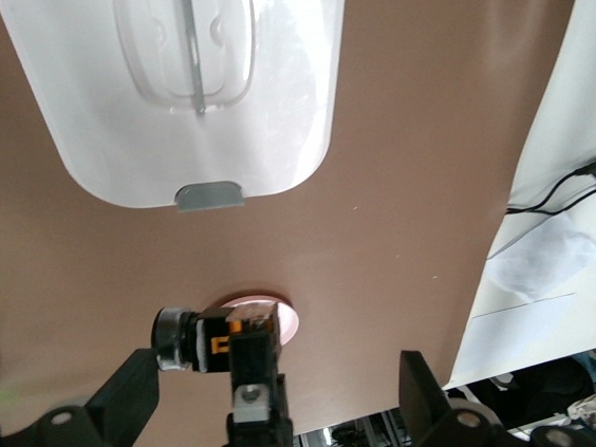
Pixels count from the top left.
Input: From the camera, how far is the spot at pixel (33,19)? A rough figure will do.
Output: 0.28 m.
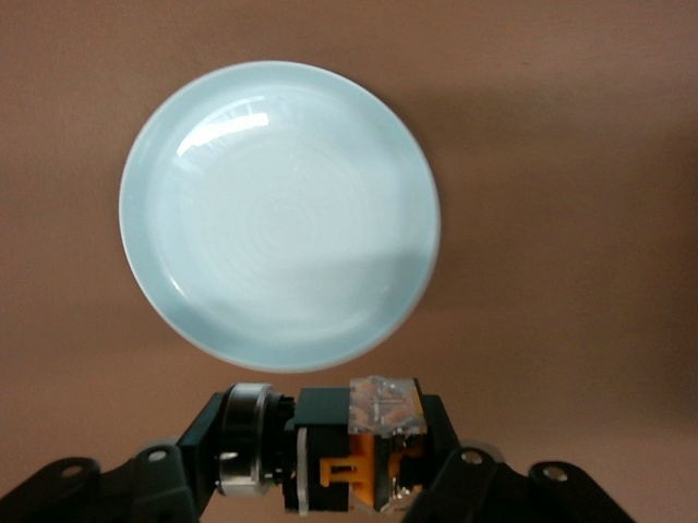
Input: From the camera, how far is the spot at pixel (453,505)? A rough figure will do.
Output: 0.09 m.
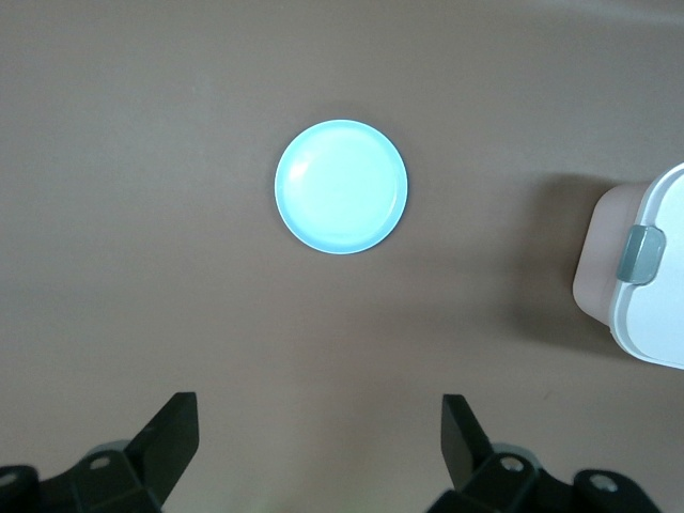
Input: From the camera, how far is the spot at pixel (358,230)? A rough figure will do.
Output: 0.60 m.
